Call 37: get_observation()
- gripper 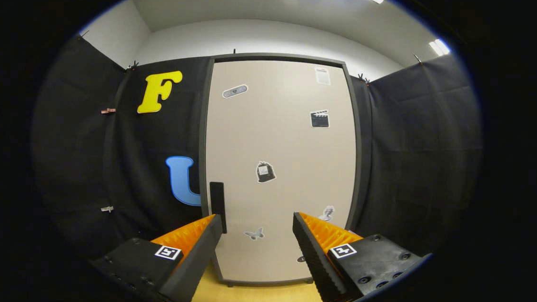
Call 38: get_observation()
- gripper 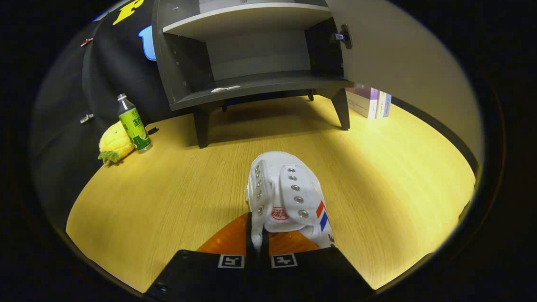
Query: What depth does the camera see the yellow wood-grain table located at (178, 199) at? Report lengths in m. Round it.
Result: ~0.20 metres.
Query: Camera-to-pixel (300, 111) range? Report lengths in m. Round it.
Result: ~0.43 metres.
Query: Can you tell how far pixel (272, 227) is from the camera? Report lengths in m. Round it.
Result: ~0.10 metres.
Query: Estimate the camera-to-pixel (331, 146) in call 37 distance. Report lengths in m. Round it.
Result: ~0.34 metres.
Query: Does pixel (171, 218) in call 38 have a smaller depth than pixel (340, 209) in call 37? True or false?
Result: True.
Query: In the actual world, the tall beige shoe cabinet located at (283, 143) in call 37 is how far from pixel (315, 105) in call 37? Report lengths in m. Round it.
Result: ~0.13 metres.
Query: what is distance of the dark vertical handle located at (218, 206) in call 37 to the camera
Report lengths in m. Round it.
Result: ~0.32 metres.
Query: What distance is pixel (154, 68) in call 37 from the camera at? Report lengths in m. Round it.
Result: ~0.64 metres.
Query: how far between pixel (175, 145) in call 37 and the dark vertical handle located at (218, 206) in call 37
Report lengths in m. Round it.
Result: ~0.53 metres.
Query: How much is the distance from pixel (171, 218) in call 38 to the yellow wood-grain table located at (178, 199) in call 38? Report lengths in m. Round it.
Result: ~0.04 metres.
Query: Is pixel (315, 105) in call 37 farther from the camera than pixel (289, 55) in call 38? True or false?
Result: False.
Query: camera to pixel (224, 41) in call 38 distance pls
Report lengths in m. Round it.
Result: ~0.37 metres.
